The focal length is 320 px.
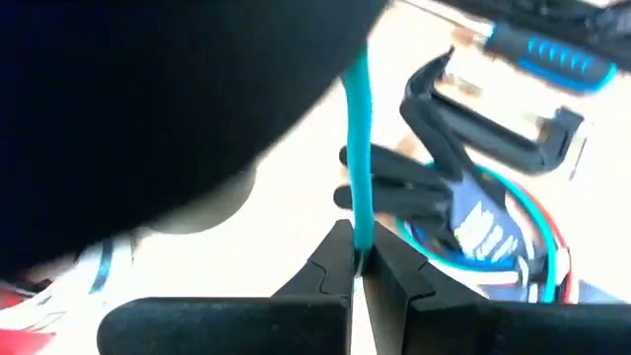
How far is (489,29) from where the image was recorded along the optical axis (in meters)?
0.340

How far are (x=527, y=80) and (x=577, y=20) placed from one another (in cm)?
8.5

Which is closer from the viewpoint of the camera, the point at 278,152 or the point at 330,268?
the point at 330,268

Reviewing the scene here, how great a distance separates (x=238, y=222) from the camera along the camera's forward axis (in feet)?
0.782

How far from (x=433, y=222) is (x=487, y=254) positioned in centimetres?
4.4

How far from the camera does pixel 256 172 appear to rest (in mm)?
259

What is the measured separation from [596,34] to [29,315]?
522mm

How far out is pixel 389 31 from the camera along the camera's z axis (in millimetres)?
354

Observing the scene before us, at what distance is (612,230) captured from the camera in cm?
25.6

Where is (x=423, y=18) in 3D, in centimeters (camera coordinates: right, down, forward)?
(12.2, -18.9, 36.8)

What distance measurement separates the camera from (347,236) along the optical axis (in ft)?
0.292

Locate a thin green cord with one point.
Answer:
(357, 148)

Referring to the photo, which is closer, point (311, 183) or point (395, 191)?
point (395, 191)

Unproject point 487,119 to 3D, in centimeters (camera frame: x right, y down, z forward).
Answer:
(15.0, -5.4, 28.1)

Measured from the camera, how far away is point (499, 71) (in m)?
0.335

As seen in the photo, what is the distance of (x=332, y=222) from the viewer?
0.244 m

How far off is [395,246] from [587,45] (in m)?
0.411

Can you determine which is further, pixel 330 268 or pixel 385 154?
pixel 385 154
